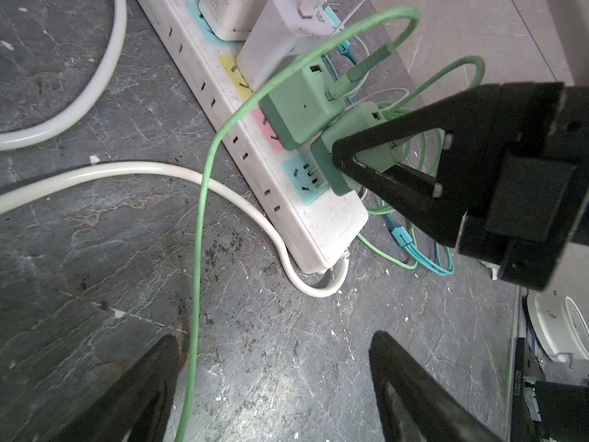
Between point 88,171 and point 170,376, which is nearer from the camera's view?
point 170,376

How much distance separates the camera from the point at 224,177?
0.177 m

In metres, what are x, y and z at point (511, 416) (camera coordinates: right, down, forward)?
(0.280, 0.237, 0.355)

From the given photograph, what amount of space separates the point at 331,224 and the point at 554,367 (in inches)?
24.18

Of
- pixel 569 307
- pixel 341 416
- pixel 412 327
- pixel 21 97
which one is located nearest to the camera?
pixel 21 97

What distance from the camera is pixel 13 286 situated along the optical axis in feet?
0.316

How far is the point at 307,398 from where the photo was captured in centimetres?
17.1

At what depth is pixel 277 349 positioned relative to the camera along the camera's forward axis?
166mm

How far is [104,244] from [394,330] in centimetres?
25.1

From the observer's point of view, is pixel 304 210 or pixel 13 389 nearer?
pixel 13 389

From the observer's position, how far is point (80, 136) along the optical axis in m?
0.125

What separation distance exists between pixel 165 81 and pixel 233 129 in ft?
0.196

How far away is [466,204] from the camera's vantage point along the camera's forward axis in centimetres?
11.3

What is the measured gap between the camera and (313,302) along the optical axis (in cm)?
19.8

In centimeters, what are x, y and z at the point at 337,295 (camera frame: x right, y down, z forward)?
(3.6, 5.9, 21.6)

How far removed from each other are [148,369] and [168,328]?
6.1 centimetres

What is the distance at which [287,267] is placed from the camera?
184 mm
